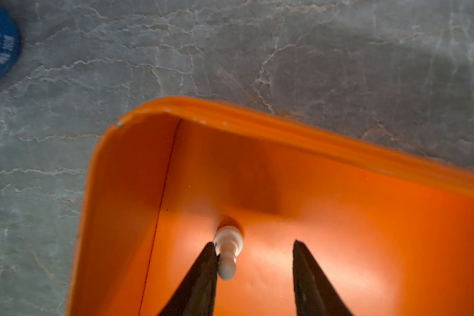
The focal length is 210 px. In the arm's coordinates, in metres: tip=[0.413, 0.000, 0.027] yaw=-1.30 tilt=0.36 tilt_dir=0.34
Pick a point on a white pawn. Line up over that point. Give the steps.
White pawn: pixel (227, 252)
Where the gripper would land: (255, 229)
Gap right in the image ≈ -0.012 m
Gap up in the image ≈ -0.001 m
Image right, in the arm's axes = (cos(yaw), sin(yaw)) = (cos(-1.30), sin(-1.30)) = (0.267, -0.964)
Image up, in the arm's axes = (-sin(yaw), cos(yaw)) = (0.964, 0.267)
Move = gap right * image right + gap up * image up = -0.012 * (0.267, -0.964) + (-0.001) * (0.964, 0.267) = (-0.004, 0.011) m
New position = tip + move = (0.413, 0.000) + (-0.004, 0.011) = (0.409, 0.011) m
Distance to move = sqrt((-0.004)^2 + 0.011^2) = 0.012 m
Lined up to begin with (within 0.02 m)? 0.012 < 0.02, so yes
